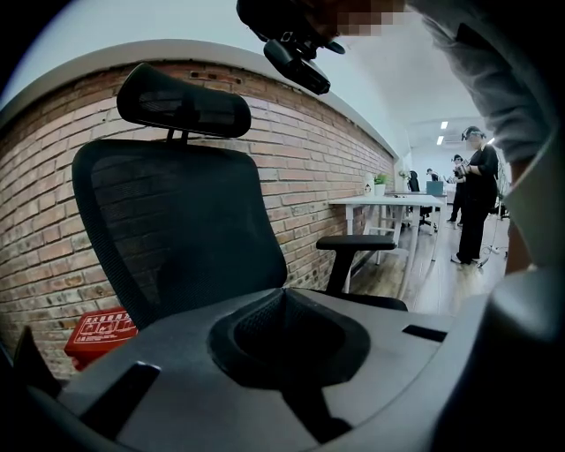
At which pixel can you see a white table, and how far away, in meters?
[380, 204], 0.605 meters

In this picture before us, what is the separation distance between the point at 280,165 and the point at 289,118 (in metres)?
0.30

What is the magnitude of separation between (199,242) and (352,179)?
4.078ft

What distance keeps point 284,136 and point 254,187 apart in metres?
0.37

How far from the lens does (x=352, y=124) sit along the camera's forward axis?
1.08 metres

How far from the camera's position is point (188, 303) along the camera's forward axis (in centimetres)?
22.4

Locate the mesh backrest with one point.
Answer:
[177,230]

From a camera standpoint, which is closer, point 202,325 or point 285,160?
point 202,325

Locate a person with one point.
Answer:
(477, 195)

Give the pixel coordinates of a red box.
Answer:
(101, 331)

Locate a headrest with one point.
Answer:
(184, 100)

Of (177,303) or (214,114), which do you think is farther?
(214,114)

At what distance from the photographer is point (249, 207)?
0.45 metres

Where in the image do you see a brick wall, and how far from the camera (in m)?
(300, 133), 0.677 m

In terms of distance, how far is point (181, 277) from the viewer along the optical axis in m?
0.23

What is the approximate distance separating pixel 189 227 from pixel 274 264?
0.982ft

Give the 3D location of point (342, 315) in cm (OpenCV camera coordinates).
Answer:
(3.3, 5.0, 6.3)

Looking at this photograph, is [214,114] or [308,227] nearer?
[214,114]

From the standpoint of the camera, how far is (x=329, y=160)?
2.826ft

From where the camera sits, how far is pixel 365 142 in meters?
1.30

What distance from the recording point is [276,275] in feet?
1.54

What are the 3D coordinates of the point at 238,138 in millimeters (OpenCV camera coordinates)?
(-188, -369, 481)

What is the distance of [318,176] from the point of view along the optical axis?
79.6 centimetres
